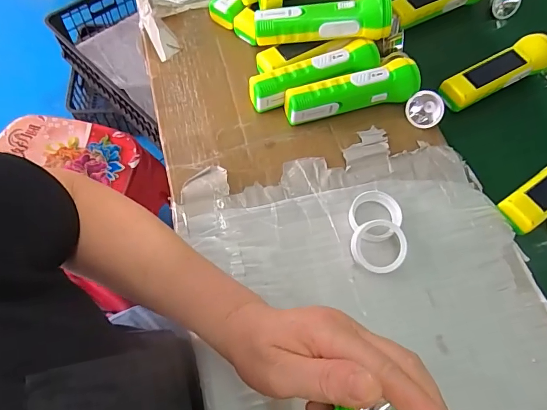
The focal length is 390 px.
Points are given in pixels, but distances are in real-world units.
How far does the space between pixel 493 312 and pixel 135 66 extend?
121.1 cm

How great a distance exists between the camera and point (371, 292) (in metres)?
0.38

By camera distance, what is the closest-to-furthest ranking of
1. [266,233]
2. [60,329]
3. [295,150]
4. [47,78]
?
1. [60,329]
2. [266,233]
3. [295,150]
4. [47,78]

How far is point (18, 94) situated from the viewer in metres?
1.73

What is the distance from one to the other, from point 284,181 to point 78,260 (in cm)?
22.0

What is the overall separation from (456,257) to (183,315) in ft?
0.90

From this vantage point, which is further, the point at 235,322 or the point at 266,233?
the point at 266,233

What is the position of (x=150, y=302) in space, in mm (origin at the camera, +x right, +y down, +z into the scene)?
(-95, 75, 299)

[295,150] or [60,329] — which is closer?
[60,329]

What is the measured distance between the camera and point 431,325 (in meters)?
0.36

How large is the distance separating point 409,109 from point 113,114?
988mm

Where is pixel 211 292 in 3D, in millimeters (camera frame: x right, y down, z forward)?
(-46, 65, 286)

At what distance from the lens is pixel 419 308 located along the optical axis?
14.65 inches

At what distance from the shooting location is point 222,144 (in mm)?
449

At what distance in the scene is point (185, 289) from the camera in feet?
0.94

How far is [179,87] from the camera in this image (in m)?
0.48

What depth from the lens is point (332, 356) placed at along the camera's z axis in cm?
21.3

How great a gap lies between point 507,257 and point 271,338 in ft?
0.93

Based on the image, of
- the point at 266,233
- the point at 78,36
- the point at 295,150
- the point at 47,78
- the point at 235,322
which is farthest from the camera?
the point at 47,78

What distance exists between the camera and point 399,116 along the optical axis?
47.2 cm

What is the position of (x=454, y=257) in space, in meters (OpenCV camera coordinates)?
(0.183, 0.053, 0.392)

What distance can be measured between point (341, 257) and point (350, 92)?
18.7 centimetres

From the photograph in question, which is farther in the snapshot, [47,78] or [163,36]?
[47,78]
